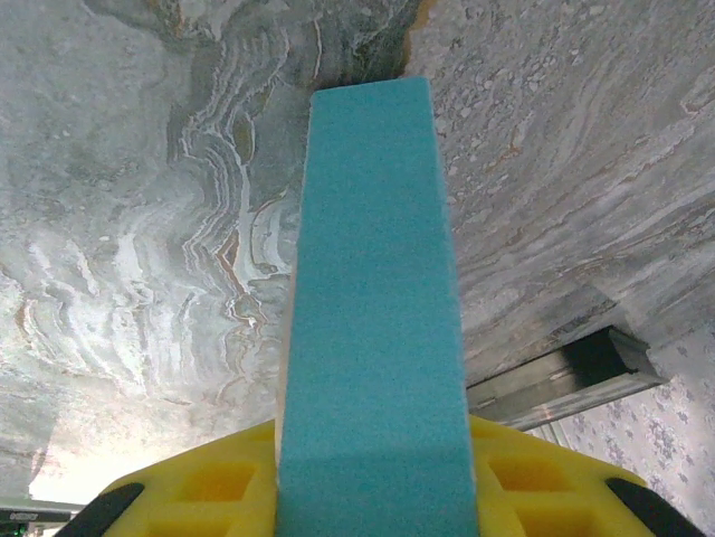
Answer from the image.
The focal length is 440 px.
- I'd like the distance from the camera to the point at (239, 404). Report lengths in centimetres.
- 31.5cm.
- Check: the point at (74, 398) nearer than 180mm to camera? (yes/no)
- No.
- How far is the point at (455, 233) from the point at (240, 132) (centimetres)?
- 10.0cm.
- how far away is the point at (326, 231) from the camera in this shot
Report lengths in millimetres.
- 78mm.
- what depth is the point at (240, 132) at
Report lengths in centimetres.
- 11.2cm.
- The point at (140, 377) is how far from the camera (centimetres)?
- 23.2cm.
